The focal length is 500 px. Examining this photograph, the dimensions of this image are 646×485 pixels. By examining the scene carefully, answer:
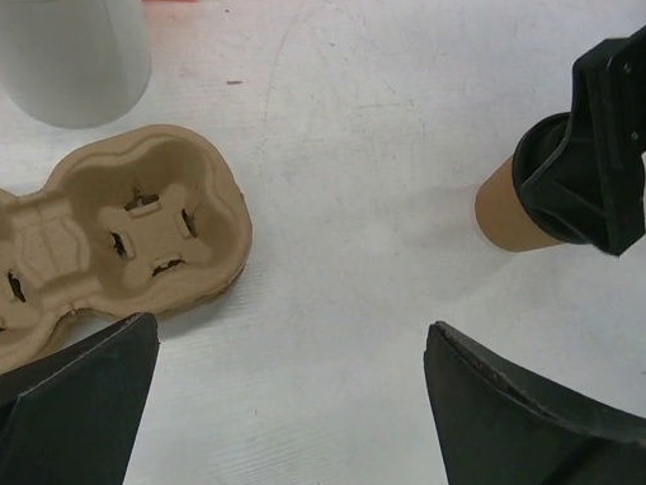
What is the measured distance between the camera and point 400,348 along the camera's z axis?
370mm

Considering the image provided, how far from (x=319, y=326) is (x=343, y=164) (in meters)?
0.128

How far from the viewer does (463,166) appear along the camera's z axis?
0.421m

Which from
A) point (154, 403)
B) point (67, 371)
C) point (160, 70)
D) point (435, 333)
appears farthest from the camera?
point (160, 70)

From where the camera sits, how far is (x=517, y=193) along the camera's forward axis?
0.321 meters

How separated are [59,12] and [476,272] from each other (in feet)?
1.069

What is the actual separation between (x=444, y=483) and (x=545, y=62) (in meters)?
0.374

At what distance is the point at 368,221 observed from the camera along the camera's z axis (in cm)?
38.9

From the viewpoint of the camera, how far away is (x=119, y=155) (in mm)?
284

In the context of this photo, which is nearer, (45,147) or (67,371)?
(67,371)

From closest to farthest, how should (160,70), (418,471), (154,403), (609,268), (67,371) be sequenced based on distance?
(67,371), (154,403), (418,471), (160,70), (609,268)

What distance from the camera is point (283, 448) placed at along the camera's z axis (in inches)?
13.10

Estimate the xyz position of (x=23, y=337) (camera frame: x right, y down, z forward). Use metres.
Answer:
(-0.156, 0.049, 0.250)

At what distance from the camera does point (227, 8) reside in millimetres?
405

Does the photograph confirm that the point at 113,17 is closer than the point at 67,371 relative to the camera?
No

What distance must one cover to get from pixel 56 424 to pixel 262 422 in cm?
26.2

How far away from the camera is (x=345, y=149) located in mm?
399

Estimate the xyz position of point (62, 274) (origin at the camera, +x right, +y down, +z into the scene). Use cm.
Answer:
(-13.9, 1.7, 25.9)

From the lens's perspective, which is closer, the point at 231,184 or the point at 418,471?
the point at 231,184

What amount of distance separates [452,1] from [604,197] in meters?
0.297

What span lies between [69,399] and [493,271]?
363mm

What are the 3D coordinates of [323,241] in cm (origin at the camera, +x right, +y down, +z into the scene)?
(0.0, 0.0, 37.6)

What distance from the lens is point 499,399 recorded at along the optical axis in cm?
9.0
